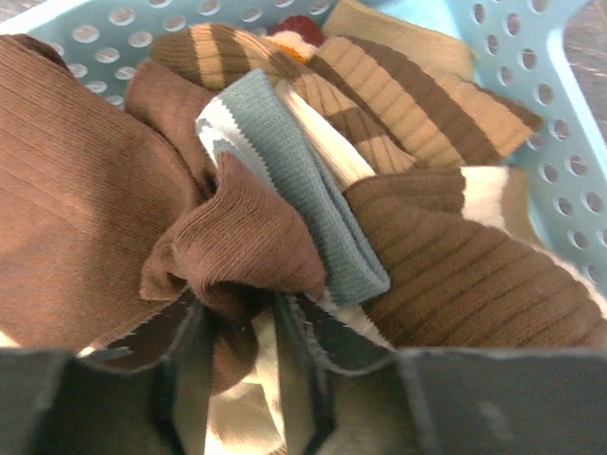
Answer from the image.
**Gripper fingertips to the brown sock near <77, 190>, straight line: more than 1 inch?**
yes

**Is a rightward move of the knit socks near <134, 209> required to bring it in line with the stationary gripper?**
yes

